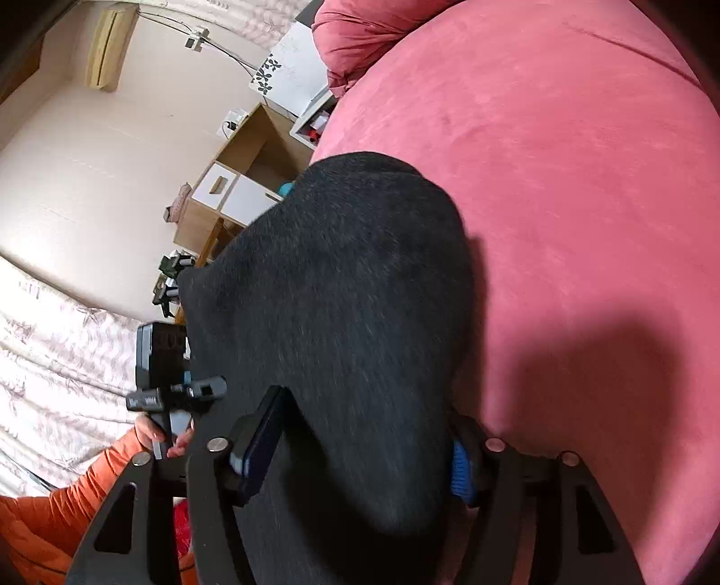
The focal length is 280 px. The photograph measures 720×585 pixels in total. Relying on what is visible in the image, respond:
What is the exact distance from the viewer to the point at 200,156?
1.600 meters

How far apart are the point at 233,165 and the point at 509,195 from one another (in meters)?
1.710

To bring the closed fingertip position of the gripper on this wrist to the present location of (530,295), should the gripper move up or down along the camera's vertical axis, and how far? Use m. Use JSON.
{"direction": "up", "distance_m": 0.045}

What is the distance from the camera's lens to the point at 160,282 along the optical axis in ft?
4.219

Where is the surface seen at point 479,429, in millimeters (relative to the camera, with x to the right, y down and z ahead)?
(43, 40, 85)

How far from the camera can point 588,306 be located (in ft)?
0.261

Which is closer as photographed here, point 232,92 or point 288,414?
point 288,414

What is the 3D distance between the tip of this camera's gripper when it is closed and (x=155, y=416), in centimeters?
23.7

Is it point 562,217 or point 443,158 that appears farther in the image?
point 443,158

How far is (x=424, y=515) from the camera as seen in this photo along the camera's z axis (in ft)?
0.250

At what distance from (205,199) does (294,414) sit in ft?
4.502

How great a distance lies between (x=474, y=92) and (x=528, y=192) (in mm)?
134

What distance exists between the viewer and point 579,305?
0.272 ft

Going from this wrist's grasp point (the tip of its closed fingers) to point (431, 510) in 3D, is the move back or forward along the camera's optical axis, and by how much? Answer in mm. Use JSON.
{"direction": "back", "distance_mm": 52}

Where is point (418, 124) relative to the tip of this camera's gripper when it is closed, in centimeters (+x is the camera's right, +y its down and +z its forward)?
(5.4, -20.6, 7.3)

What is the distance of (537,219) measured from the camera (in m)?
0.102

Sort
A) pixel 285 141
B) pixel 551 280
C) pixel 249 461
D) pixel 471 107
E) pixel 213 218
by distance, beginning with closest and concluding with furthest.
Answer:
pixel 249 461
pixel 551 280
pixel 471 107
pixel 213 218
pixel 285 141

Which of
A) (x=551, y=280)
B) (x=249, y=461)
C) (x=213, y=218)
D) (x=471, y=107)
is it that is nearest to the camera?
(x=249, y=461)

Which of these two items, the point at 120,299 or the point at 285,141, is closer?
the point at 120,299

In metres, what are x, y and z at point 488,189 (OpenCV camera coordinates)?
(0.070, -0.066, 0.125)

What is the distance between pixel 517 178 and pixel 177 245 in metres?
1.815

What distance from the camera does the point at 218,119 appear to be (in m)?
1.434

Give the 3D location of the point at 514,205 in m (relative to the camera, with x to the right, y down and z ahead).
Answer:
(0.076, -0.053, 0.112)

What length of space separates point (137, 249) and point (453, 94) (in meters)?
1.843

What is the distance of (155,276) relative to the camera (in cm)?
136.1

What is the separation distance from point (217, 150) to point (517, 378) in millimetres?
2305

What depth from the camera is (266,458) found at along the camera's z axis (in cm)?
8.3
